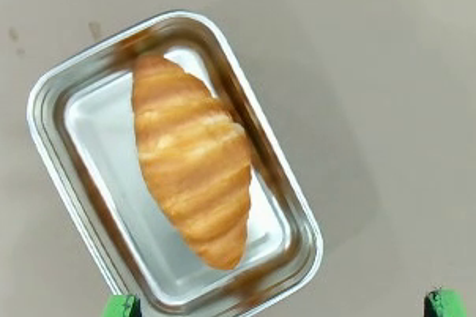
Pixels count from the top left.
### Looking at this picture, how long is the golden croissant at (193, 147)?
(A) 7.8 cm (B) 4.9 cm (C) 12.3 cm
C

